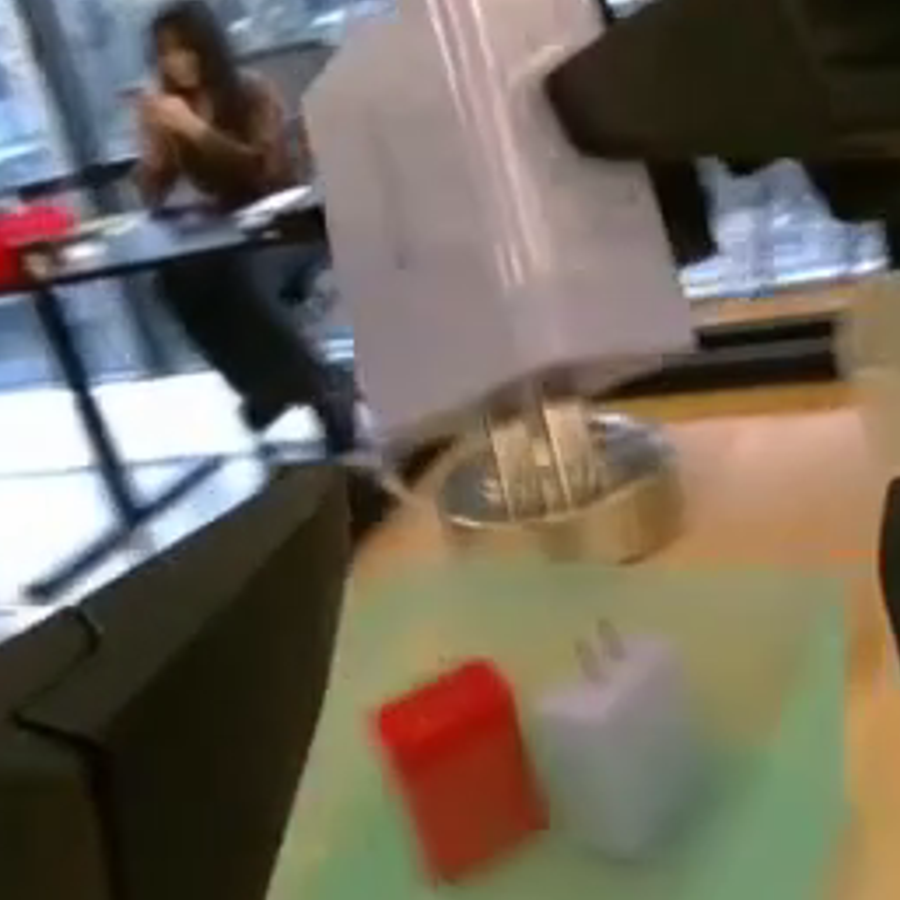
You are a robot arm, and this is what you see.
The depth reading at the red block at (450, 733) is 14.6 inches.
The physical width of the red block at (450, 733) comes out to 1.7 inches.
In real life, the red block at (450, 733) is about 2.6 inches long.
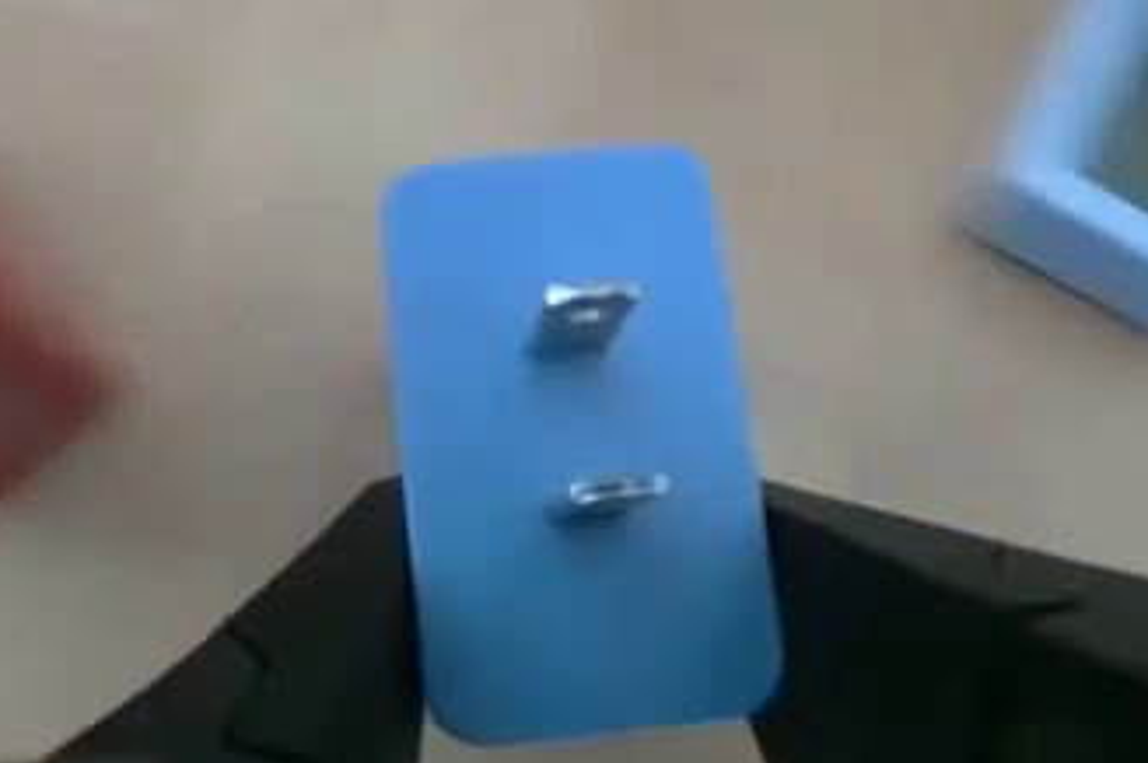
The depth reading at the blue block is 3.4 inches.
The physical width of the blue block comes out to 1.1 inches.
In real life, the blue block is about 1.8 inches long.
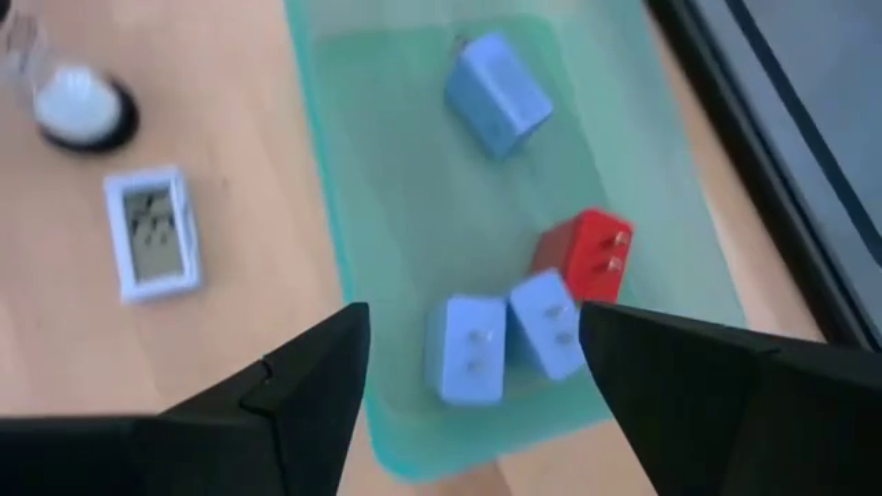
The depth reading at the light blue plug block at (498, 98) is 9.3 inches.
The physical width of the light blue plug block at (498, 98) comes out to 2.2 inches.
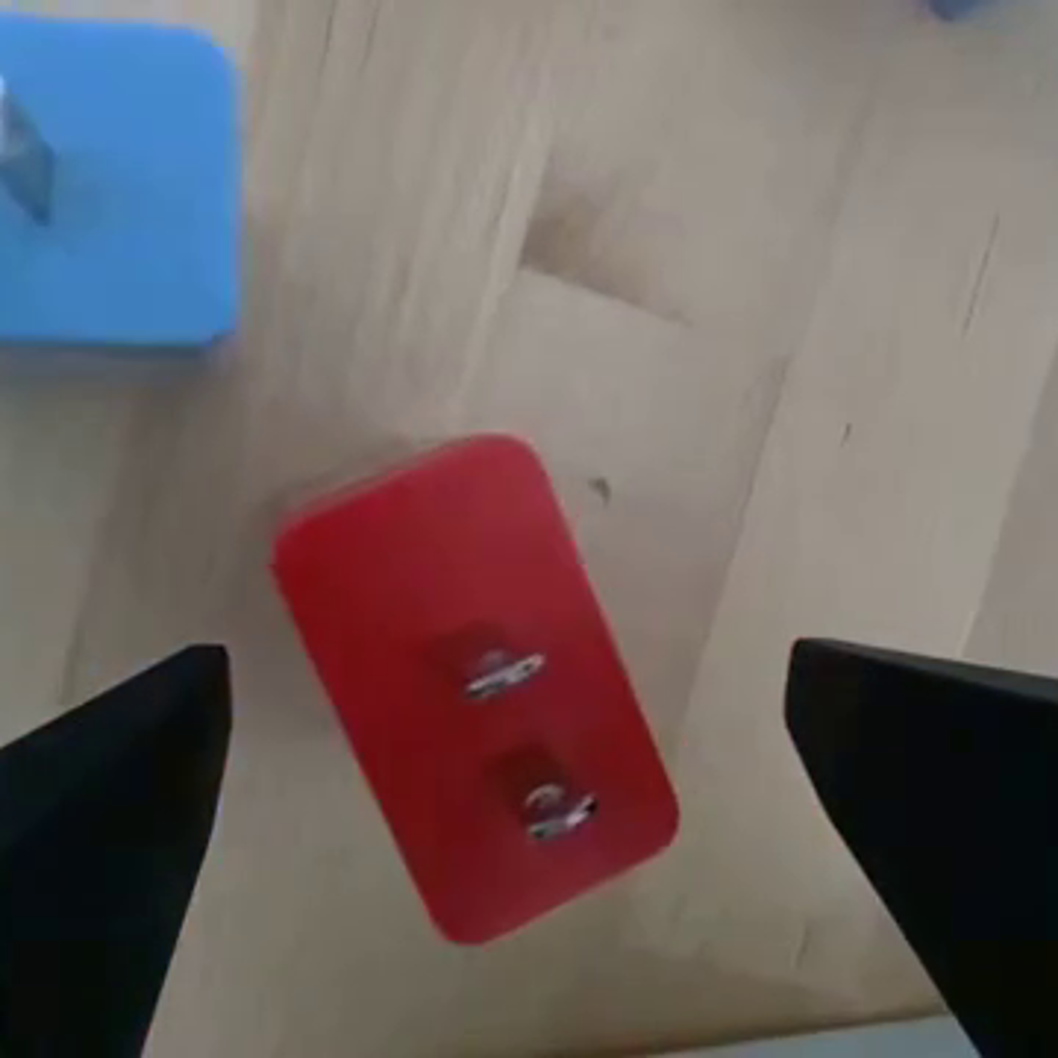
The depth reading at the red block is 3.5 inches.
